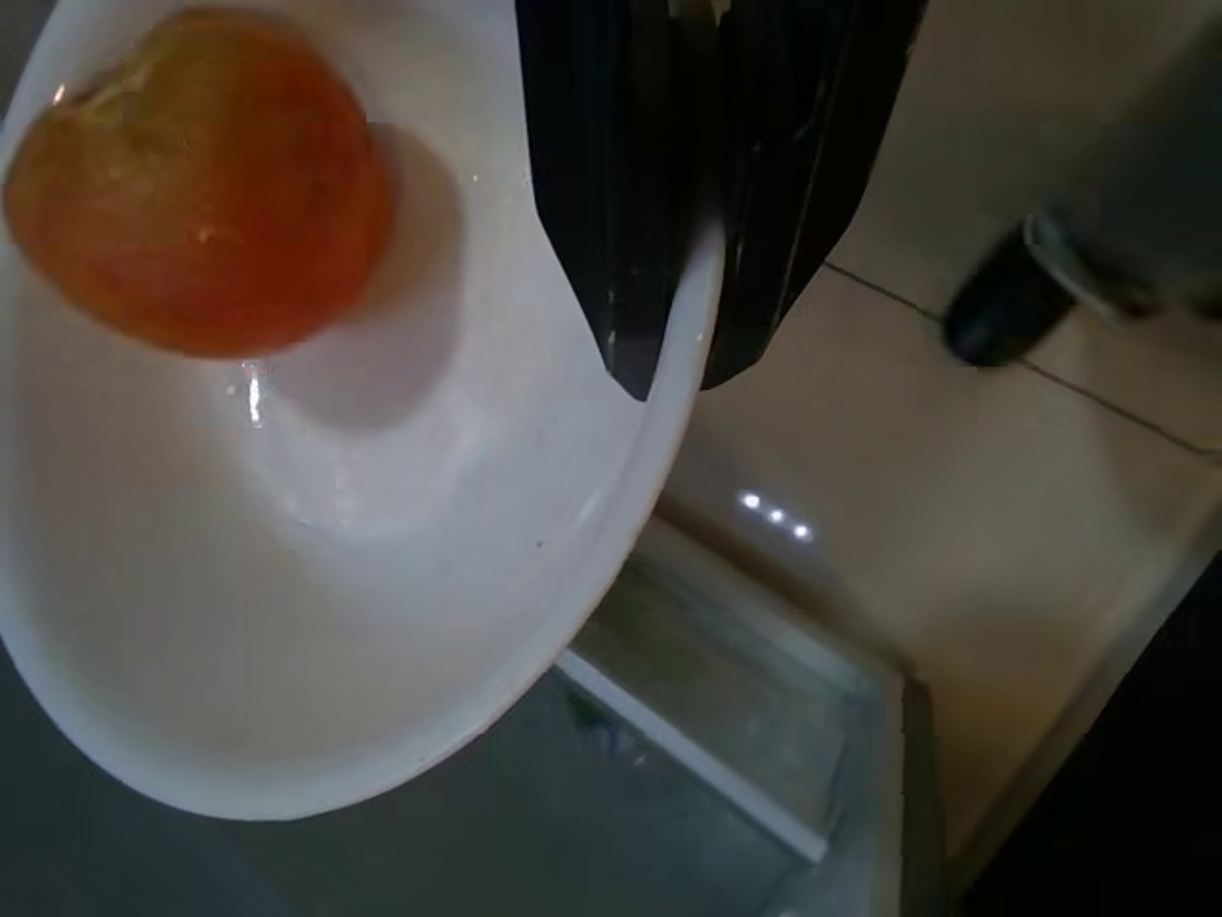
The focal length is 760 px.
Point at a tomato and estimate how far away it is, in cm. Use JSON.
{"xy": [189, 182], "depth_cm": 10.7}
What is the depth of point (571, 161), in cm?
7.0
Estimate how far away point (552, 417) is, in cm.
12.6
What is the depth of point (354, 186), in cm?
12.4
